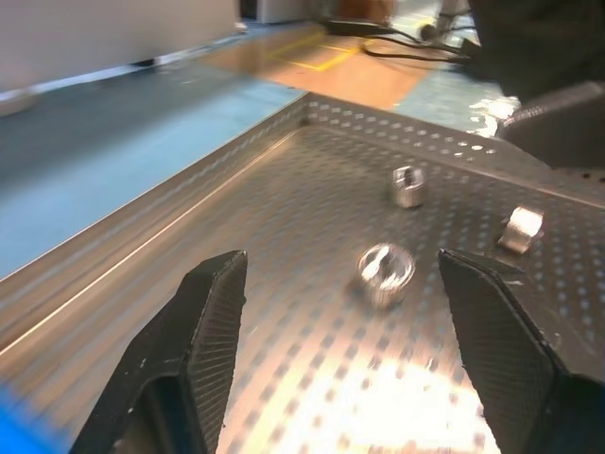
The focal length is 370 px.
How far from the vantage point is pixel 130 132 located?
402mm

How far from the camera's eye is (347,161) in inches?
15.11

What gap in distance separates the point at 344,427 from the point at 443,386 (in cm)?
5.9

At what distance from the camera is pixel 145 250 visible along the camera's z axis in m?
0.262

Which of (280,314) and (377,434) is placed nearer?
(377,434)

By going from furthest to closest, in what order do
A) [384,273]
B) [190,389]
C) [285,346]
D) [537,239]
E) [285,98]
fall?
1. [285,98]
2. [537,239]
3. [384,273]
4. [285,346]
5. [190,389]

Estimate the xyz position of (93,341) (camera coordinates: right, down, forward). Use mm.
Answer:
(-115, 63, 202)

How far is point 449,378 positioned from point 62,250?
235 millimetres

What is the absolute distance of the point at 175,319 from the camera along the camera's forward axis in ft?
0.226

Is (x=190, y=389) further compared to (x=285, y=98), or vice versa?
(x=285, y=98)

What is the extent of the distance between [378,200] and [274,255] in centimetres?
11.8

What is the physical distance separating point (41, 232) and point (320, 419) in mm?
237

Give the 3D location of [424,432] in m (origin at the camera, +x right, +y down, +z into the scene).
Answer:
(0.060, 0.099, 0.176)

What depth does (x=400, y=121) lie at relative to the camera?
42.0 centimetres

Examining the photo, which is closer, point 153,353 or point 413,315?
point 153,353

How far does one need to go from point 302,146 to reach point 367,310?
8.91 inches

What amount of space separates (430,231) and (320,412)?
177 mm

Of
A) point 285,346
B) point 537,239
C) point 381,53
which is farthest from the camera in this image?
point 381,53

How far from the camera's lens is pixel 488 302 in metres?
0.078

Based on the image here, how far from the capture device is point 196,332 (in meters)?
0.066

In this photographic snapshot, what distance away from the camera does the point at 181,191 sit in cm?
29.6

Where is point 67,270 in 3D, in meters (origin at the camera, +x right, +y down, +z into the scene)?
(-0.143, 0.025, 0.224)

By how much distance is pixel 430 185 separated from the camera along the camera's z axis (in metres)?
0.355
